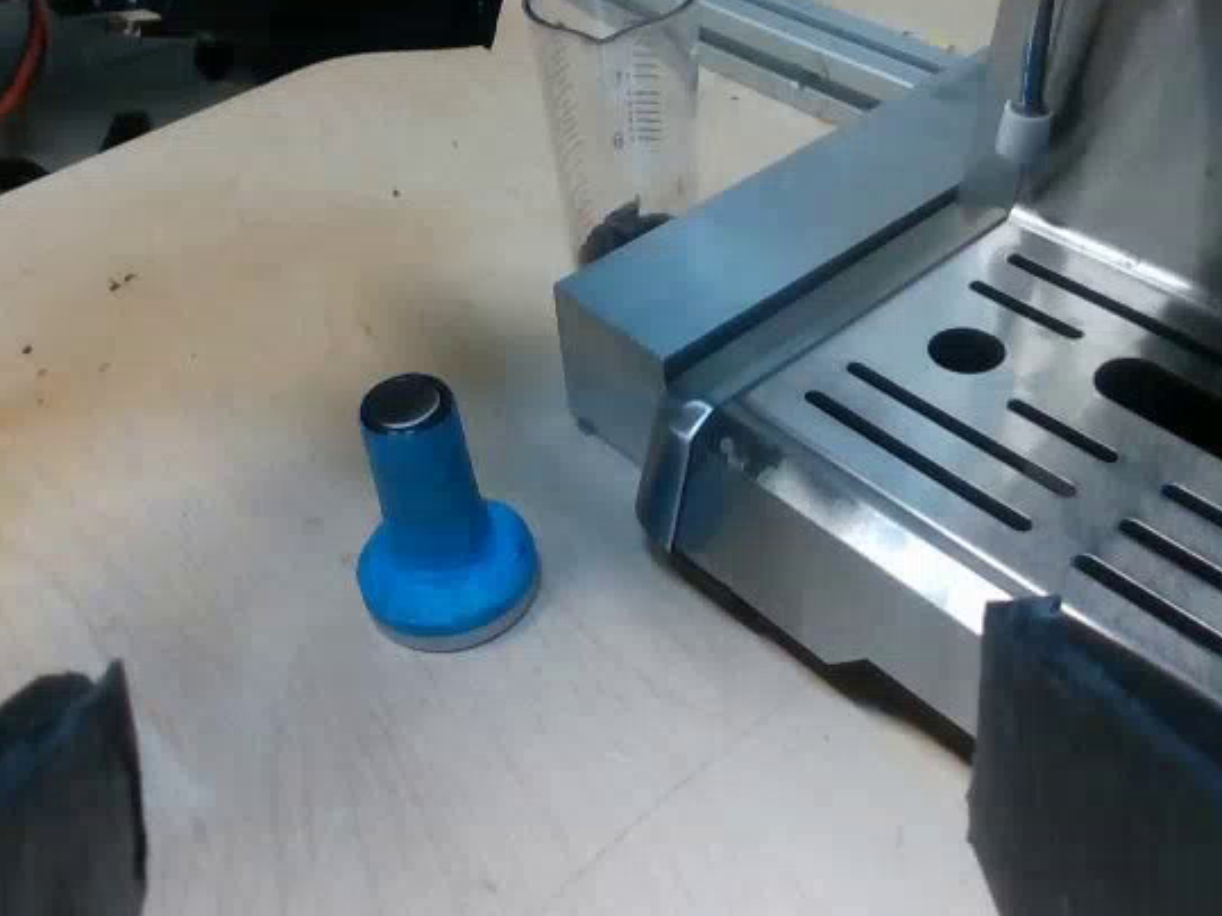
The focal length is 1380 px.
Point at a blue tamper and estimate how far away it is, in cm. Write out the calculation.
Location: (438, 522)
Endpoints: (363, 399), (484, 642)
Span in the image = √((484 - 363)² + (642 - 399)²) = 271 px
Actual span ≈ 7.5 cm
Distance from the camera = focal length · actual span / span in the image = 1380 · 7.5 / 271 = 38.2 cm
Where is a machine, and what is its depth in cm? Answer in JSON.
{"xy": [778, 250], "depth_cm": 40.8}
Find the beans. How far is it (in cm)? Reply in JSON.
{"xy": [626, 223], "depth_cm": 44.0}
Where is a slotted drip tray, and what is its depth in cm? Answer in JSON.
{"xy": [1050, 409], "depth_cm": 33.6}
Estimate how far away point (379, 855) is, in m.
0.33
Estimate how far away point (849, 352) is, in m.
0.36
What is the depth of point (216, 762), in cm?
35.8
